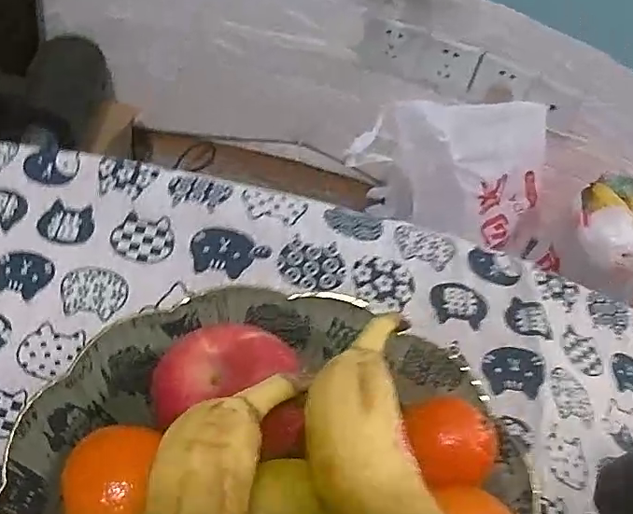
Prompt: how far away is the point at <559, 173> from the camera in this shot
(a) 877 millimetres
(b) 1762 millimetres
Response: a

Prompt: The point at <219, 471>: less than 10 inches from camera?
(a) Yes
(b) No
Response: a

